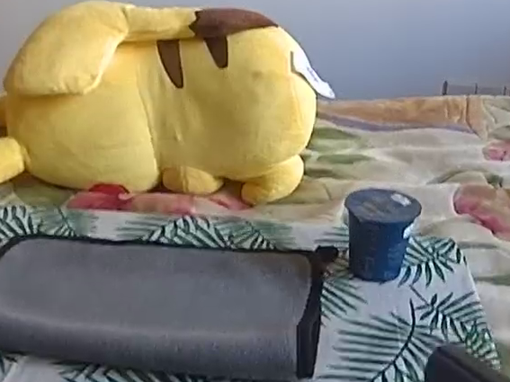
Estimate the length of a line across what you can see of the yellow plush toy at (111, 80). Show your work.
Physical size ≈ 21.5 cm
Endpoints: (111, 2), (111, 183)
Size in the image = 183 - 2 = 181 px
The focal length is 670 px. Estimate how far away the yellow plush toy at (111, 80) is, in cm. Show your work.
Distance from the camera = focal length · physical size / size in the image = 670 · 21.5 / 181 = 79.6 cm
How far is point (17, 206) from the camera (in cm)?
73.8
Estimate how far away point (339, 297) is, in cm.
55.1
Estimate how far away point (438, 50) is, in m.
1.654
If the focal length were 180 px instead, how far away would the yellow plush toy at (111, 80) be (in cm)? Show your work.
Distance from the camera = focal length · physical size / size in the image = 180 · 21.5 / 181 = 21.4 cm
